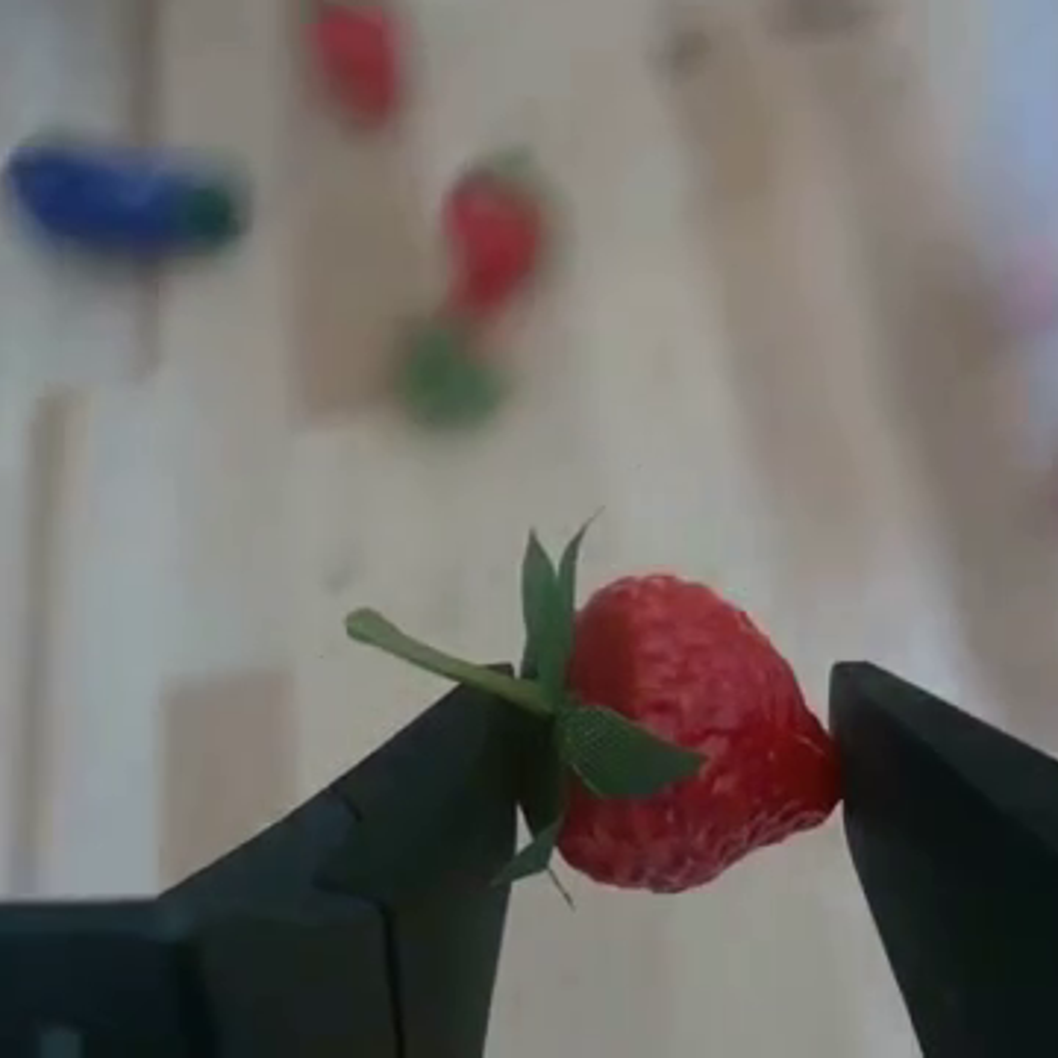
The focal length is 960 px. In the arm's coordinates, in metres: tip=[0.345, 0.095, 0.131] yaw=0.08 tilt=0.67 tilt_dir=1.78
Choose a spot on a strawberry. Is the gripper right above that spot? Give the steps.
Strawberry: pixel (671, 730)
Where the gripper would land: (680, 697)
Offset right in the picture ≈ 0.000 m
Offset up in the picture ≈ -0.005 m
Picture right, in the arm's axes = (cos(yaw), sin(yaw)) = (cos(0.08), sin(0.08)) = (0.997, 0.080)
Picture up, in the arm's axes = (-sin(yaw), cos(yaw)) = (-0.080, 0.997)
Move = offset right × picture right + offset up × picture up = 0.000 × (0.997, 0.080) + (-0.005) × (-0.080, 0.997) = (0.000, -0.005) m
Goal = tip + move = (0.345, 0.095) + (0.000, -0.005) = (0.345, 0.090) m
Distance to move = √(0.000² + (-0.005)²) = 0.005 m
Lined up (within 0.02 m)? 0.005 < 0.02, so yes
